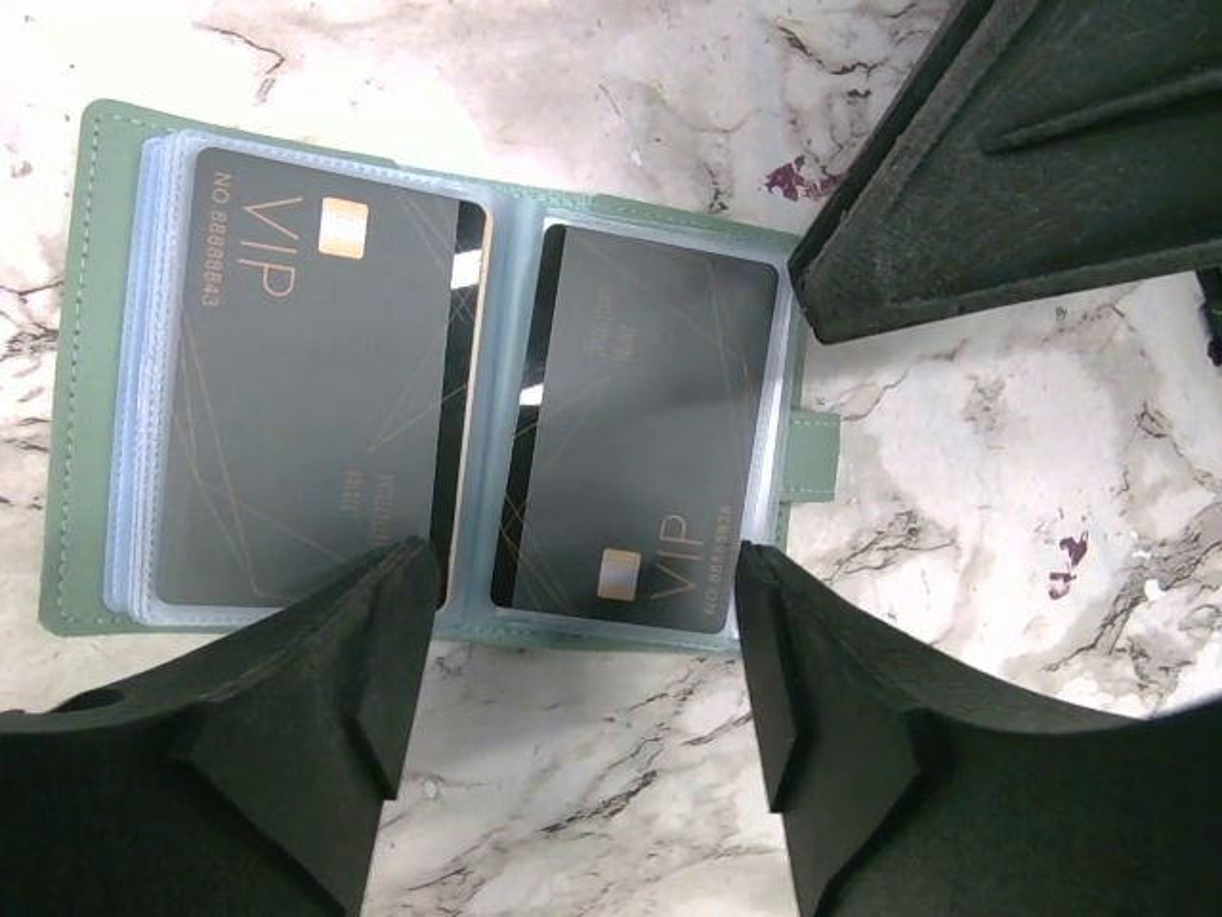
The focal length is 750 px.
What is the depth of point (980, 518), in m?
0.209
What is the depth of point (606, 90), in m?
0.175
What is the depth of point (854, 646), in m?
0.090
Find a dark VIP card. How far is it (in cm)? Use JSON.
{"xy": [642, 383], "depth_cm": 16.7}
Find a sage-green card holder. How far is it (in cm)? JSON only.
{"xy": [333, 354], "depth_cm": 14.6}
